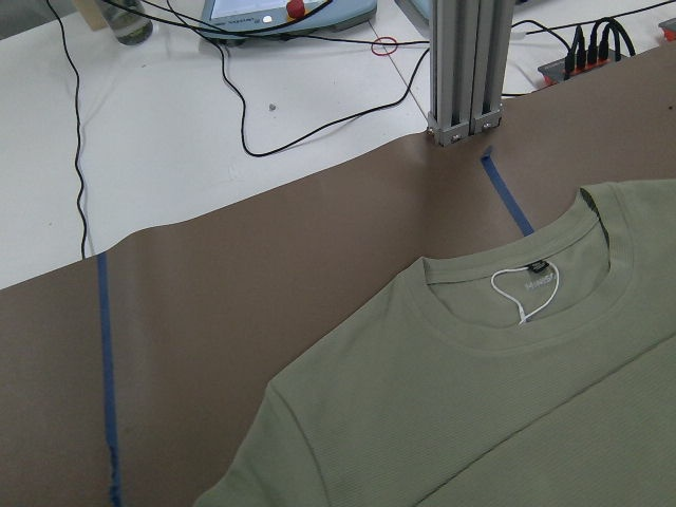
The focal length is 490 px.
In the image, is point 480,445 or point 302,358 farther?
point 302,358

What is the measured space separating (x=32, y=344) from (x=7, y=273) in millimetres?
245

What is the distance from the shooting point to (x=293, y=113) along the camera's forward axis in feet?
2.334

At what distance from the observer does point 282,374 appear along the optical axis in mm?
404

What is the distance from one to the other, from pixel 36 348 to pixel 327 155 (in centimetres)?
40.2

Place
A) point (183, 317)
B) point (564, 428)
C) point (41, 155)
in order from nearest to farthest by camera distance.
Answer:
1. point (564, 428)
2. point (183, 317)
3. point (41, 155)

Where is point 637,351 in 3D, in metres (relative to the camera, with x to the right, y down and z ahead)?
(0.225, 0.075, 0.368)

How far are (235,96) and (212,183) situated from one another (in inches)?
6.52

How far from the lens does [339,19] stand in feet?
2.500

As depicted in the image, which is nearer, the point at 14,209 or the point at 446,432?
the point at 446,432

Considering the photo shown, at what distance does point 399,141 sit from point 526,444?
1.005ft

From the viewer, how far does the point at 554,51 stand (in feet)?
2.233

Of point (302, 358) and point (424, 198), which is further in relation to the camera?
point (424, 198)

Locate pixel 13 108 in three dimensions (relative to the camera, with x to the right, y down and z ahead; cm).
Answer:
(-55.9, -24.6, 83.3)

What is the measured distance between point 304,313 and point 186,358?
11.2 cm

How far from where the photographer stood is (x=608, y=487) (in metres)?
0.326

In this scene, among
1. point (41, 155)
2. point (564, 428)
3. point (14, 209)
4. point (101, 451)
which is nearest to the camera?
point (564, 428)

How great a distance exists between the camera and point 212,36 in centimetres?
80.4

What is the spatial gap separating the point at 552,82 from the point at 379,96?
0.746ft

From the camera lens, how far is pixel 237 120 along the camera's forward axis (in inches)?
28.45

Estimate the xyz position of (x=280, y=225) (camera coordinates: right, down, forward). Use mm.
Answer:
(-58, -26, 484)

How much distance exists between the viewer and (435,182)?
1.566 ft

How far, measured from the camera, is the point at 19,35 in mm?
948
